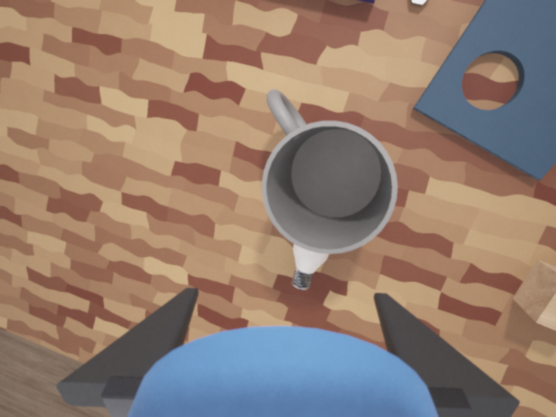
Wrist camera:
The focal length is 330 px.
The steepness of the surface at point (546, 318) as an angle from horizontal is 0 degrees.
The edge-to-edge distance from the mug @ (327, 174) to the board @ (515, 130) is 3.9 centimetres.
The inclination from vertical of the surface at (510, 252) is 90 degrees.
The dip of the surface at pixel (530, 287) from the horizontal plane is 90 degrees.
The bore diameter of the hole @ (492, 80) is 4.1 centimetres.
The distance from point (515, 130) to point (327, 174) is 14.2 centimetres.
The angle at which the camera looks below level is 72 degrees.
